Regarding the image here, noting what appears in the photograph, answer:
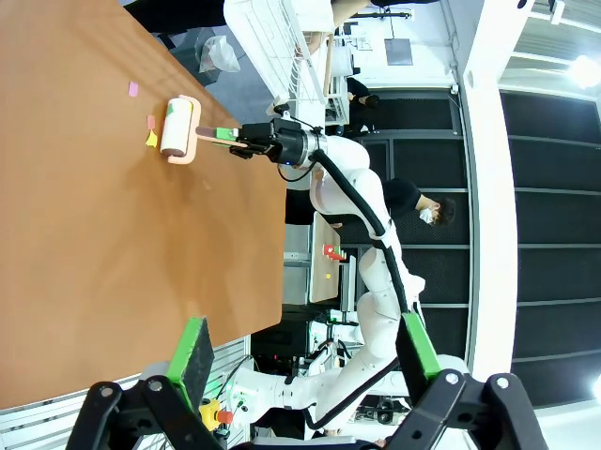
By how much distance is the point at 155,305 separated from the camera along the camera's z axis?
0.555 metres

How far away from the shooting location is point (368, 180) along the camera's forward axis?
0.696 metres

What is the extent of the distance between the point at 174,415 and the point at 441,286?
4102 mm

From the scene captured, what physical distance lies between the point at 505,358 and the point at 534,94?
11.081 ft

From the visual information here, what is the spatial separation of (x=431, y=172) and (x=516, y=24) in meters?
2.082

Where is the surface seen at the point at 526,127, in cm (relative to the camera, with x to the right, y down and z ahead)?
(286.3, -130.7, 351.0)

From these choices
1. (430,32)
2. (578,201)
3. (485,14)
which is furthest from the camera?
(430,32)

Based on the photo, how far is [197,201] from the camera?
2.297 feet

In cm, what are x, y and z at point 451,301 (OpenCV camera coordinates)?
(178.7, 84.6, 370.6)

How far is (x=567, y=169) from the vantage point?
10.823 feet

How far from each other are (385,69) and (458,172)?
164.0 centimetres

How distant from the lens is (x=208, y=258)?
752mm

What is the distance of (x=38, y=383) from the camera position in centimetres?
29.6

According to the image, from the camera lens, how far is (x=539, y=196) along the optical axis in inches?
133.01

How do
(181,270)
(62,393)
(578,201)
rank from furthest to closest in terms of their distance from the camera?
(578,201)
(181,270)
(62,393)

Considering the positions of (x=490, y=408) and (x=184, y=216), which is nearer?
(x=490, y=408)

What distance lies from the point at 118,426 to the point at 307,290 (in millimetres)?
1981

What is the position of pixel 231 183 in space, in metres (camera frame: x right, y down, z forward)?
(-0.177, -0.121, 0.862)

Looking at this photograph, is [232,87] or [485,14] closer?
[232,87]

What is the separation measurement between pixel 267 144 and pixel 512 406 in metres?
0.613

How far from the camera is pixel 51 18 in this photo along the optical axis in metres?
0.287

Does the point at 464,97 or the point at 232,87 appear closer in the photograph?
the point at 232,87

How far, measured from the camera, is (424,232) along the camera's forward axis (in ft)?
12.743
